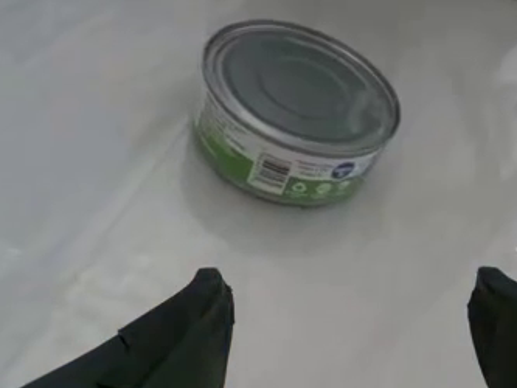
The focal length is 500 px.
Give me the range from the camera to the can at pixel 298,110. I need it in centimeters. Reply in plain English. It's roughly 19.7 cm from the lens.
For a two-finger grasp, how wide is the can at pixel 298,110 (centimeters)? Reply in plain English. That'd be about 7.3 cm.
